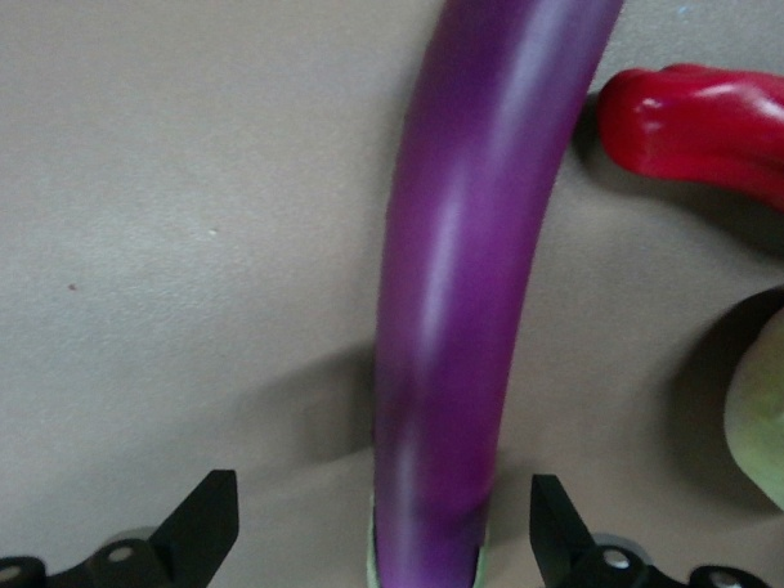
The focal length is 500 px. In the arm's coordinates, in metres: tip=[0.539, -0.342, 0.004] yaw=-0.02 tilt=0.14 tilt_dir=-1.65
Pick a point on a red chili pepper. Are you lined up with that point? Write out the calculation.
Red chili pepper: pixel (742, 131)
Where the gripper would land: (384, 502)
Error right in the image ≈ 0.090 m
Error up in the image ≈ 0.113 m
Image right, in the arm's axes = (cos(yaw), sin(yaw)) = (cos(-0.02), sin(-0.02)) = (1.000, -0.020)
Image up, in the arm's axes = (-sin(yaw), cos(yaw)) = (0.020, 1.000)
Move = error right * image right + error up * image up = 0.090 * (1.000, -0.020) + 0.113 * (0.020, 1.000) = (0.092, 0.111) m
New position = tip + move = (0.539, -0.342) + (0.092, 0.111) = (0.631, -0.231) m
Distance to move = sqrt(0.092^2 + 0.111^2) = 0.144 m
Lined up (within 0.02 m)? 0.144 >= 0.02, so no
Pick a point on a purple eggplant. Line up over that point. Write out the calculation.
Purple eggplant: pixel (507, 70)
Where the gripper would land: (384, 502)
Error right in the image ≈ 0.032 m
Error up in the image ≈ 0.124 m
Image right, in the arm's axes = (cos(yaw), sin(yaw)) = (cos(-0.02), sin(-0.02)) = (1.000, -0.020)
Image up, in the arm's axes = (-sin(yaw), cos(yaw)) = (0.020, 1.000)
Move = error right * image right + error up * image up = 0.032 * (1.000, -0.020) + 0.124 * (0.020, 1.000) = (0.034, 0.123) m
New position = tip + move = (0.539, -0.342) + (0.034, 0.123) = (0.573, -0.219) m
Distance to move = sqrt(0.034^2 + 0.123^2) = 0.128 m
Lined up to begin with (within 0.02 m)? 0.128 >= 0.02, so no
